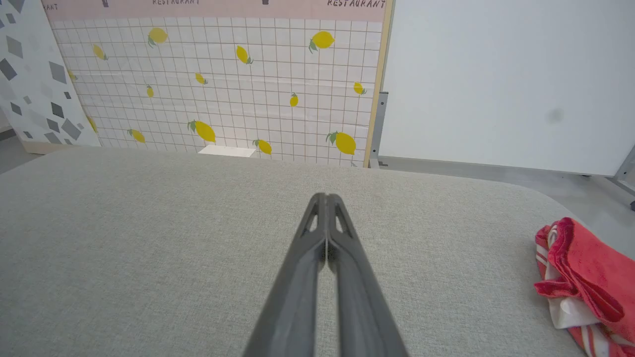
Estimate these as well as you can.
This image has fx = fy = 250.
Seen from the camera, pixel (103, 281) lies at a depth of 23.9 centimetres.
Seen from the camera, pixel (546, 233) lies at a depth of 28.5 centimetres.
Seen from the camera, pixel (384, 107) lies at a depth of 100.7 centimetres.
Seen from the camera, pixel (549, 72) lies at a depth of 88.4 centimetres.
